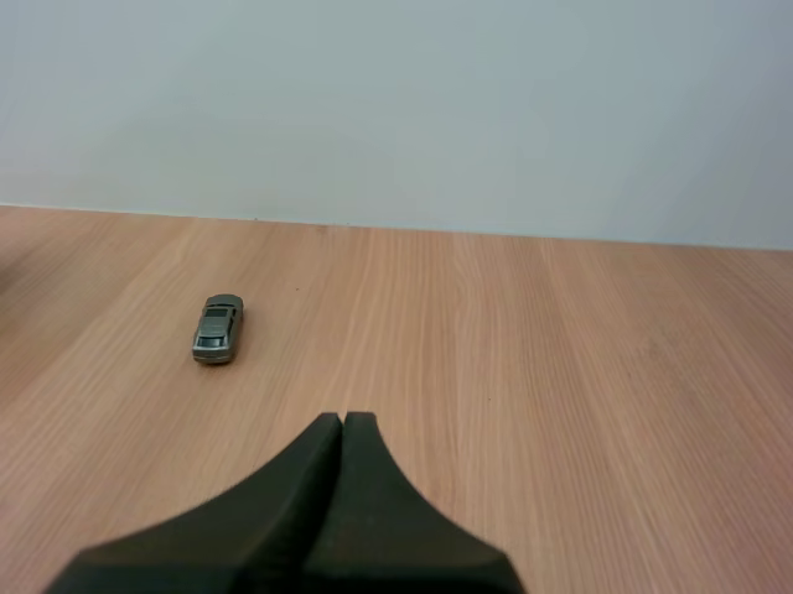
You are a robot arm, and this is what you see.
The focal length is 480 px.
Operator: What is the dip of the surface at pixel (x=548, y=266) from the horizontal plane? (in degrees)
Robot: Around 0°
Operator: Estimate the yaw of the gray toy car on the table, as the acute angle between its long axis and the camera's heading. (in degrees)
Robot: Around 8°
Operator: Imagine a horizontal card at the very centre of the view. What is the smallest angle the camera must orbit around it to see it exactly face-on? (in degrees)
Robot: Around 56°
